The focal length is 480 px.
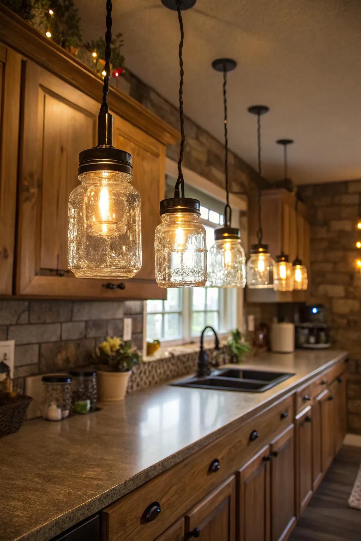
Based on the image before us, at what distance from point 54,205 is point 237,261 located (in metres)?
0.70

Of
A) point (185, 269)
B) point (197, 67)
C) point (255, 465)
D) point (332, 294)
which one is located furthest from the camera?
point (332, 294)

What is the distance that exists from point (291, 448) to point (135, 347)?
45.1 inches

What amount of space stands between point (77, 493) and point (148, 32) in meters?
2.12

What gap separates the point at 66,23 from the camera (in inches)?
83.0

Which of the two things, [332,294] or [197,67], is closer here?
[197,67]

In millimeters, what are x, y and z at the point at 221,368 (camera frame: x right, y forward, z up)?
(304, 3514, -723)

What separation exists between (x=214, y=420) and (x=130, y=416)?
353 millimetres

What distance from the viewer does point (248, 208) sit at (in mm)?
4605

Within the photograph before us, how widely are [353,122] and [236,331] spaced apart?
6.12ft

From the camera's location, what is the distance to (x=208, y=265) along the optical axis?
5.96 ft

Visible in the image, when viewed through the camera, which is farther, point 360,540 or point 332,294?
point 332,294

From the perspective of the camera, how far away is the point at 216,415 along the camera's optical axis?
2.10 m

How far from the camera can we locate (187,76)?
2.87 metres

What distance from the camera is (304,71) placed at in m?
2.76

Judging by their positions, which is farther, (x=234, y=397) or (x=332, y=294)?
(x=332, y=294)

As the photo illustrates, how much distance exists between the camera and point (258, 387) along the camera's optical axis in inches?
116

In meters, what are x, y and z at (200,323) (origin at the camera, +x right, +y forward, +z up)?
(0.16, 3.92, -0.44)

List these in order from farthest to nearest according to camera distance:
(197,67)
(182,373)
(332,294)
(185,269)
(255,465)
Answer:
1. (332,294)
2. (182,373)
3. (197,67)
4. (255,465)
5. (185,269)

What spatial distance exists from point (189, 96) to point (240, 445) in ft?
7.19

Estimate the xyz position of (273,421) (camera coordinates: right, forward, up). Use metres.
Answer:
(0.50, 2.60, -0.82)

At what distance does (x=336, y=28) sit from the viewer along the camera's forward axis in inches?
91.0

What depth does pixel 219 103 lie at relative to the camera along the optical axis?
10.7 feet
